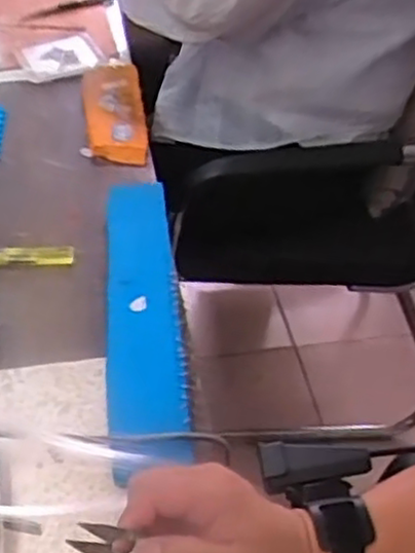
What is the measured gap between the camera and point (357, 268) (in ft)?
3.616

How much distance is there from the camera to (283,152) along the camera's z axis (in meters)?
0.984

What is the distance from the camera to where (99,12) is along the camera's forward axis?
1048mm

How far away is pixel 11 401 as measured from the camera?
57.6 cm

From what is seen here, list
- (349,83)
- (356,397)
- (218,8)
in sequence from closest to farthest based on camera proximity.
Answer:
1. (218,8)
2. (349,83)
3. (356,397)

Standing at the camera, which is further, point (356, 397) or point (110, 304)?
point (356, 397)

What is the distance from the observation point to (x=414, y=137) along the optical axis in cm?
107.6

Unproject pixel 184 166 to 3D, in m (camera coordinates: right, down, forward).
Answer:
(-0.032, -0.141, 0.977)

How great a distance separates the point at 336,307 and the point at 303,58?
806mm

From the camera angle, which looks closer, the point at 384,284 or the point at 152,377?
the point at 152,377

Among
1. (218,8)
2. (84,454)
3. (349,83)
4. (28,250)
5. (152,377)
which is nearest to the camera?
(84,454)

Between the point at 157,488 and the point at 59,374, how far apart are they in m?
0.193

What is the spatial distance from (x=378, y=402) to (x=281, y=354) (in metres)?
0.229

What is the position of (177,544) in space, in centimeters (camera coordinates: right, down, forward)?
(-1.7, 15.6, 41.3)

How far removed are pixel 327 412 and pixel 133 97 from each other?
34.70 inches

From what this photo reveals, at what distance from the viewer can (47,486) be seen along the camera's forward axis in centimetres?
52.5

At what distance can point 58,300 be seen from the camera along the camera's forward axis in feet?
2.167

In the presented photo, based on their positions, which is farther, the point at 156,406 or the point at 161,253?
the point at 161,253

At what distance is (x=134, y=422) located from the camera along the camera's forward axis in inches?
22.21

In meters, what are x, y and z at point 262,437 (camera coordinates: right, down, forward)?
(0.101, 0.298, 1.346)

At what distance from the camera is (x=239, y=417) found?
1.382 meters

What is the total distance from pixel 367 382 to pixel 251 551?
1174 millimetres

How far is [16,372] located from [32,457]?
8.6cm
